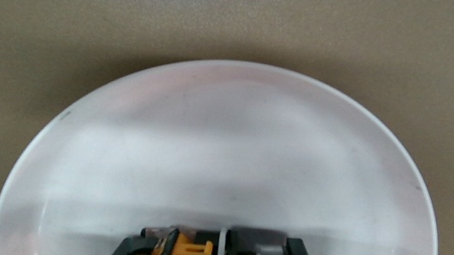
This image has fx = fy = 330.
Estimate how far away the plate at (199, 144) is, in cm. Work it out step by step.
Actual span ≈ 16.0 cm
Edges: (8, 176), (425, 186)
Span in the image = √((425 − 8)² + (186 − 176)²) = 417 px
Depth = focal length × actual span ÷ span in the image = 330 × 16.0 ÷ 417 = 12.7 cm
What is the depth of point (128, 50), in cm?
12.7
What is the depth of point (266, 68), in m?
0.11
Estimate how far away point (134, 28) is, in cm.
12.5
